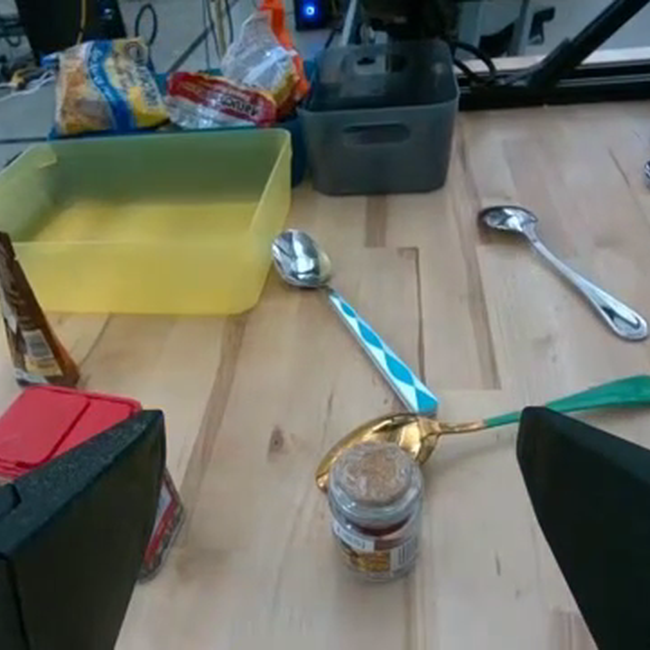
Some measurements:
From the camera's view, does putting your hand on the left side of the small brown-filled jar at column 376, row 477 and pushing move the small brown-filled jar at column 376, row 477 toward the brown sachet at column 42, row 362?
no
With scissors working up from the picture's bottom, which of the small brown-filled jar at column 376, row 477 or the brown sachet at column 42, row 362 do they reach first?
the small brown-filled jar
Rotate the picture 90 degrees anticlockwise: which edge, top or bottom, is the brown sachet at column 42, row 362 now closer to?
bottom
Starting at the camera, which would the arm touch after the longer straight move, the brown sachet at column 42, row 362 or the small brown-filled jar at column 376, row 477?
the brown sachet
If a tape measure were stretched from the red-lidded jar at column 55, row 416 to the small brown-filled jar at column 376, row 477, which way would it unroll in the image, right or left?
right
